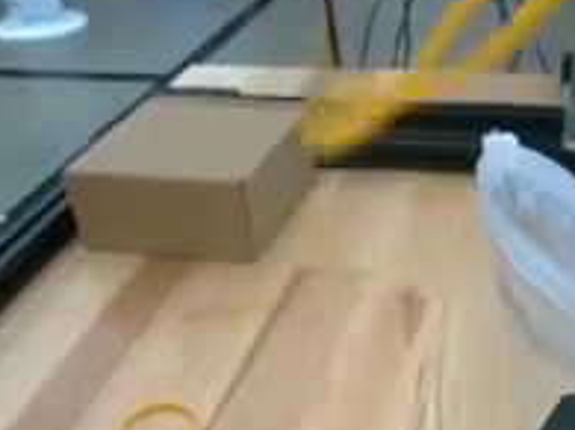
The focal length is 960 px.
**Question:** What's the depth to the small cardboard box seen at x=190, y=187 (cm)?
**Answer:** It's roughly 54 cm from the lens.

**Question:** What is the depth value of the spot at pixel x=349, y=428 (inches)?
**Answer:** Maybe 16 in.

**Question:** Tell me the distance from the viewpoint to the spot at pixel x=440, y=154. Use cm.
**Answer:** Its depth is about 62 cm.

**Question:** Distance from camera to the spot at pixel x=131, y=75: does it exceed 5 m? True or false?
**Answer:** false

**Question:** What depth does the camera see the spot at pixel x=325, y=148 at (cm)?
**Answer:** 64 cm from the camera.

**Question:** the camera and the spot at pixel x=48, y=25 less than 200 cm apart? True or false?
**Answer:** false

